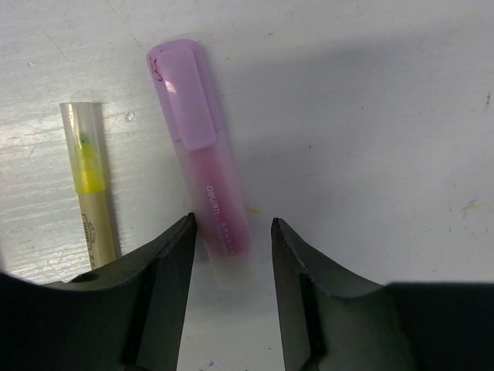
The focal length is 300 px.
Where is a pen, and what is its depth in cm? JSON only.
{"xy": [78, 115], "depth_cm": 12.1}
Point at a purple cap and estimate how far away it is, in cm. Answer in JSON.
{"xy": [182, 80], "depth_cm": 13.1}
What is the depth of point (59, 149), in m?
0.13
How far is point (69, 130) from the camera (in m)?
0.12
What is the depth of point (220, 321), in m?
0.17
